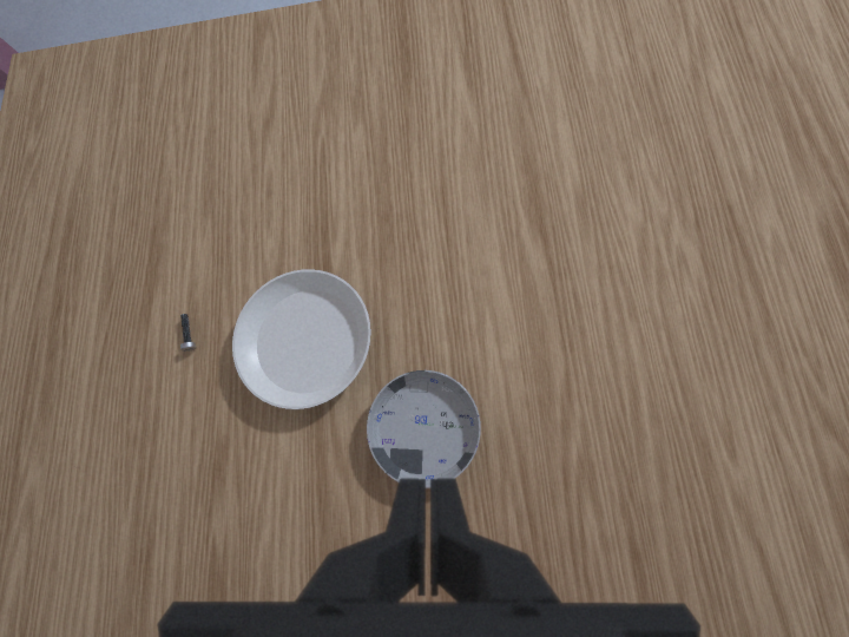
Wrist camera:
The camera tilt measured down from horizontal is 73°.
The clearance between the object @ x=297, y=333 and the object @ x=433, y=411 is 2.1 centimetres.
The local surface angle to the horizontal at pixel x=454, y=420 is 0°.
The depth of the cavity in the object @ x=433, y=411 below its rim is 1.2 centimetres.
